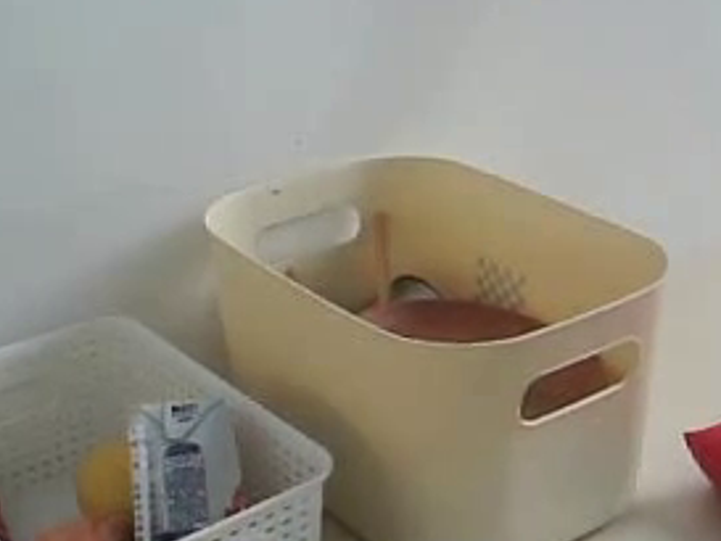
Q: Okay, point (595, 143) versus point (278, 315): which one's closer to the camera?
A: point (278, 315)
Q: Depth to point (289, 193), please. In millimetres, please. Number only.
A: 771
Q: Compute the depth of point (571, 537) in camera coordinates. In millimetres, please. Number only.
A: 663
